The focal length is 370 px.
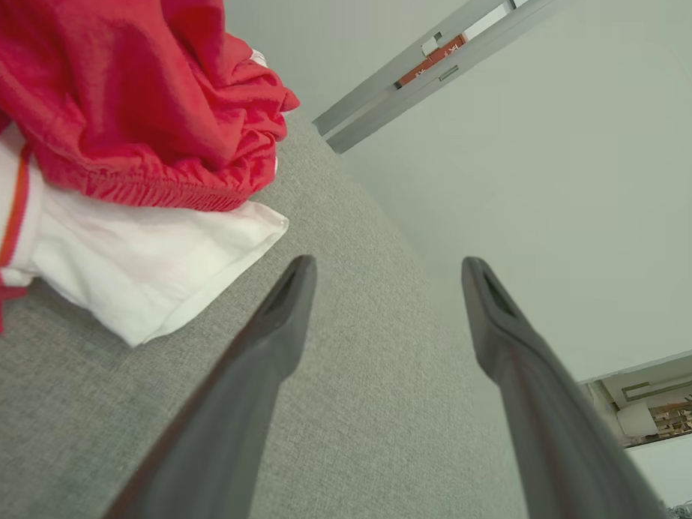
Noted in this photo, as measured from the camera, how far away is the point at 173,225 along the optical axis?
183 millimetres

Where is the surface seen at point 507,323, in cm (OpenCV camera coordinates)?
(3.6, 1.4, 7.8)

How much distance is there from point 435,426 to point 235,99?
0.28 meters

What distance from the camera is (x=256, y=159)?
0.22 meters

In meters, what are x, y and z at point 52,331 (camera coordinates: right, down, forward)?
(-0.104, 0.025, 0.136)

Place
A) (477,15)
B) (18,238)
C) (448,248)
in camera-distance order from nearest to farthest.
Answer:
(18,238) → (477,15) → (448,248)

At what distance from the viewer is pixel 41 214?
0.400 ft

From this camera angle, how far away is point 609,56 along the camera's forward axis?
0.51 meters

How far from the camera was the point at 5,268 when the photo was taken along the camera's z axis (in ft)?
0.36

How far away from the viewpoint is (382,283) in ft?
1.08

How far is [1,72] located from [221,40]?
9.8 cm

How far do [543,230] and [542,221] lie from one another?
0.079 ft

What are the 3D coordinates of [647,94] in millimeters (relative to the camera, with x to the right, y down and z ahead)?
(487, -268, 531)

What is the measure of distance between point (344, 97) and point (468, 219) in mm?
342

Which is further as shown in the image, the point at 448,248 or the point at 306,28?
the point at 448,248

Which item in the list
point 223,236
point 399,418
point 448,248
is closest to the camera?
point 223,236

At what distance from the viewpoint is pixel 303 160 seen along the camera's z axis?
1.034 ft

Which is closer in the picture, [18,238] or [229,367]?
[229,367]

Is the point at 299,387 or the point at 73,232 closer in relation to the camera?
the point at 73,232

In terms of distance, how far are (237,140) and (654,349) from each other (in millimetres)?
1179

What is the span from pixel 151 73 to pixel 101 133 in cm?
3.0

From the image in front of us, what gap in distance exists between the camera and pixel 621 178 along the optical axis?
2.062 ft

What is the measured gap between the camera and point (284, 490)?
178 millimetres
